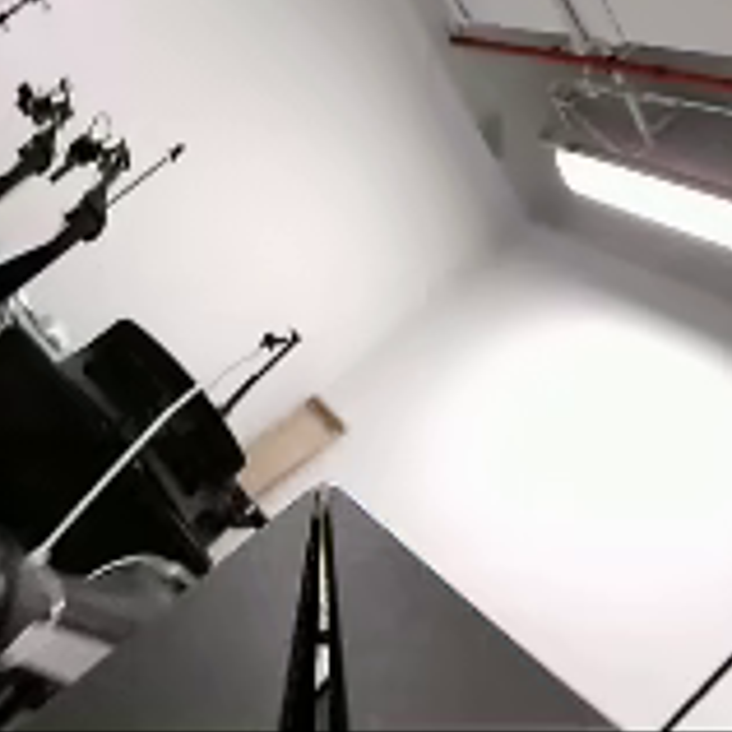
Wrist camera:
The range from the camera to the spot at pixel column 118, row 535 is 1.73 meters.
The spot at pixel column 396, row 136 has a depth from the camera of 5.15 meters.
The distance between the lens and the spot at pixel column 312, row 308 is 5.23 meters.
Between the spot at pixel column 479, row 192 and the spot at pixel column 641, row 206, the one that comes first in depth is the spot at pixel column 641, row 206.
